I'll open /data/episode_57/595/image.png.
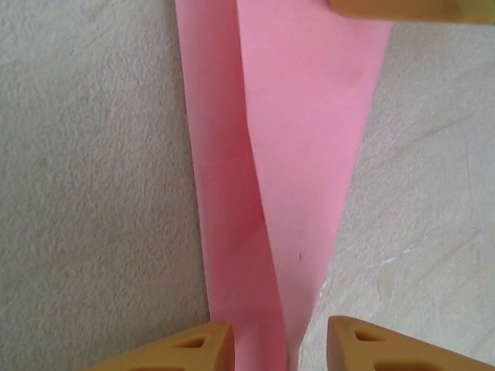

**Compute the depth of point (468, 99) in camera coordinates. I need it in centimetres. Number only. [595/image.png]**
13.2

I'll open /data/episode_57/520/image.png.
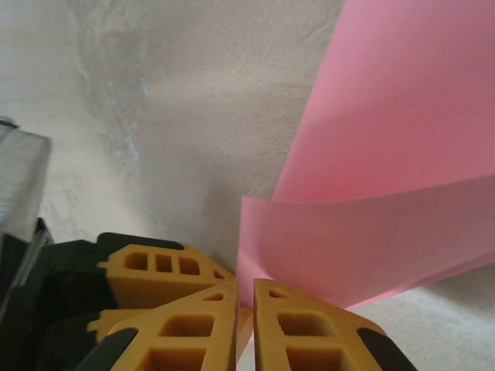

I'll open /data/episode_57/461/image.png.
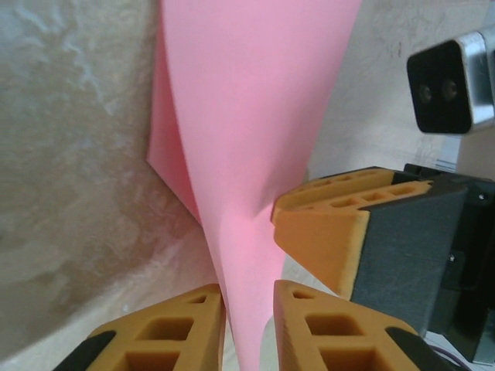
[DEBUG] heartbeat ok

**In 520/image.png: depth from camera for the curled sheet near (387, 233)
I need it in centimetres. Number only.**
8.5

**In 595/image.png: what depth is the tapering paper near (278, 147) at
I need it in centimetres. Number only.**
9.7

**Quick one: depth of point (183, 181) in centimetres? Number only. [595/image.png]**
9.0

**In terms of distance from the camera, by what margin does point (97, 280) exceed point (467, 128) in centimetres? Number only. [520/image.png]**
5.0

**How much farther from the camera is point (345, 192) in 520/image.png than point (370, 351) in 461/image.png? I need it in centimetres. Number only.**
3.8

